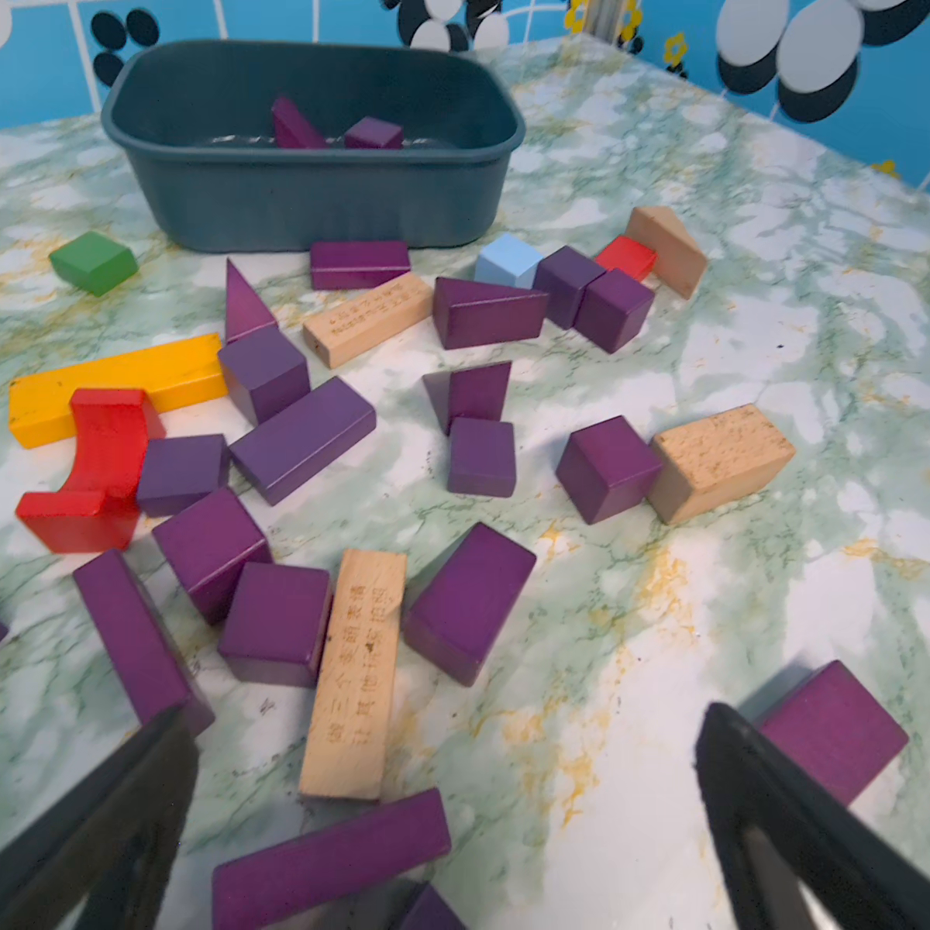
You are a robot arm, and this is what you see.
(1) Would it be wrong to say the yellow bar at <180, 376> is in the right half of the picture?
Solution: yes
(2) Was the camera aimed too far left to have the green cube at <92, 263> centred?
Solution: no
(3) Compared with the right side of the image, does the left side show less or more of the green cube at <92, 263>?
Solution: more
